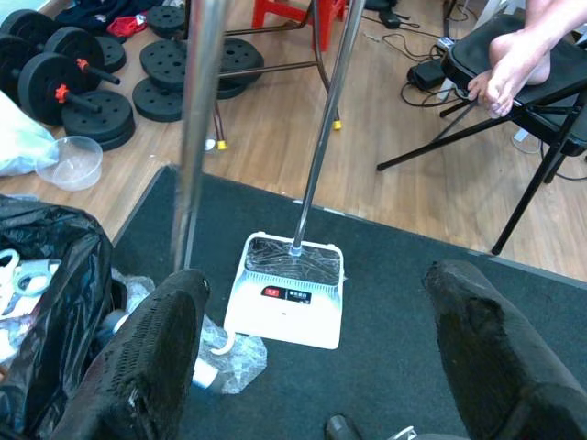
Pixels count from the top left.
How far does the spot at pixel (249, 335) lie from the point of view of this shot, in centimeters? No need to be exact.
About 82 cm from the camera.

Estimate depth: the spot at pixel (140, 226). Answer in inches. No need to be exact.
The camera is 37 in from the spot at pixel (140, 226).

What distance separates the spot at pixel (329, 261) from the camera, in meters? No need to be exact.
It's 0.88 m away.

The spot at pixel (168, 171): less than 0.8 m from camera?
No

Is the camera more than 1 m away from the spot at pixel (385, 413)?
No

